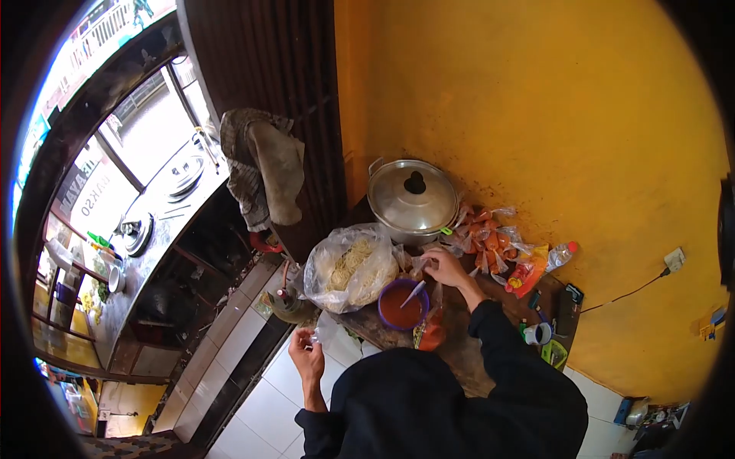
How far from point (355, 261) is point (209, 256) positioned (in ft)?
4.435

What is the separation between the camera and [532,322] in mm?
601

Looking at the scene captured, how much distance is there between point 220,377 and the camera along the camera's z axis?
1099mm

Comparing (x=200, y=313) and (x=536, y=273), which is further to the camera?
(x=200, y=313)

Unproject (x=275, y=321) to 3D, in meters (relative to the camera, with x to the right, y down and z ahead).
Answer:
(-0.619, 0.550, 1.292)

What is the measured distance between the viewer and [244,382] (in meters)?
1.085

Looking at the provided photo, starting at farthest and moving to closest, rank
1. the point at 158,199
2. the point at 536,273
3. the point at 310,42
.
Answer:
the point at 158,199, the point at 536,273, the point at 310,42

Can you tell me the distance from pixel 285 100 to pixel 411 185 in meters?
0.381

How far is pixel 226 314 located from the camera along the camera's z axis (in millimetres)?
1426

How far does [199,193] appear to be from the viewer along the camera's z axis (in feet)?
3.331

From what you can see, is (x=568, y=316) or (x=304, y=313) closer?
(x=568, y=316)

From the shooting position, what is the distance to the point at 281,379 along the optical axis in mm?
1112

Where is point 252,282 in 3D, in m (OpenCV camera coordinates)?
(-0.916, 0.374, 1.567)

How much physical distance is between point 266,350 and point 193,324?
0.861 m

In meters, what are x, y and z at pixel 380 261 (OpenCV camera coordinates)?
(0.012, 0.076, 0.608)

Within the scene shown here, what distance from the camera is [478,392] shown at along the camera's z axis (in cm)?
51.2

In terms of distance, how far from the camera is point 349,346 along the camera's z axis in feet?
3.979

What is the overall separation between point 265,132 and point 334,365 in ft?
4.056

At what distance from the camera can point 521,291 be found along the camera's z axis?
0.624 meters

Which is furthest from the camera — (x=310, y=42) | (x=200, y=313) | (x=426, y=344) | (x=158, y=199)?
(x=200, y=313)

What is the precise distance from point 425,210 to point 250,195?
0.431m

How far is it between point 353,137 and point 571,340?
3.572 ft

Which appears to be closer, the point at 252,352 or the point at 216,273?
the point at 252,352
